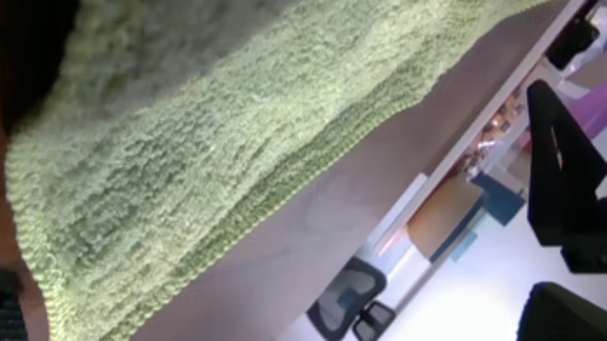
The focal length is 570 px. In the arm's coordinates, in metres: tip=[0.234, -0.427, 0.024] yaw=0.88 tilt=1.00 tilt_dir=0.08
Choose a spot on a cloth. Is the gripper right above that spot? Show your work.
Cloth: pixel (214, 117)
Spot straight below the gripper: (158, 217)
Gap right in the picture: about 0.020 m
Gap up in the picture: about 0.004 m
Picture right, in the arm's axes = (cos(yaw), sin(yaw)) = (cos(0.88), sin(0.88)) = (0.637, 0.771)
Picture up, in the arm's axes = (-sin(yaw), cos(yaw)) = (-0.771, 0.637)
Move = gap right * picture right + gap up * picture up = 0.020 * (0.637, 0.771) + 0.004 * (-0.771, 0.637) = (0.010, 0.018) m
New position = tip + move = (0.234, -0.427) + (0.010, 0.018) = (0.244, -0.409) m
Distance to move = sqrt(0.010^2 + 0.018^2) = 0.021 m
Lined up (within 0.02 m)? 0.021 >= 0.02, so no
